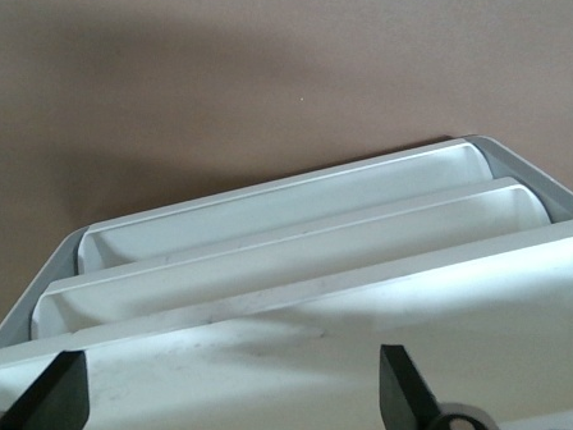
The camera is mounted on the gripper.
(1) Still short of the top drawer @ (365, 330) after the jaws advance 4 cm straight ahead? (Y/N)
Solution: N
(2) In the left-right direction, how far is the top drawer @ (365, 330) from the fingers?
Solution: 4.6 cm right
